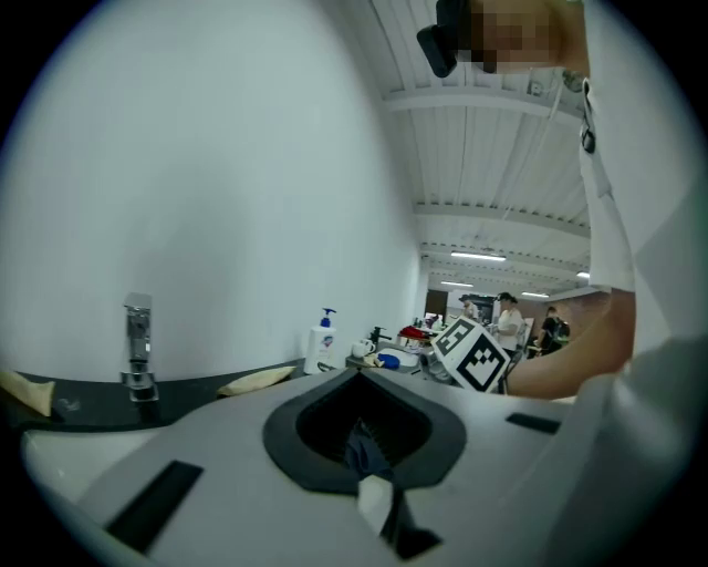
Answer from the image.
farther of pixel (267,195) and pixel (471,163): Pixel (471,163).
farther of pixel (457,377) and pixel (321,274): Pixel (321,274).
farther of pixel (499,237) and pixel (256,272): Pixel (499,237).
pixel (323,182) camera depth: 600 millimeters.
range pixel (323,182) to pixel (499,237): 4191 millimeters.
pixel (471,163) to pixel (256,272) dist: 2686 millimeters.
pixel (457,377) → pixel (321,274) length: 594 millimeters.
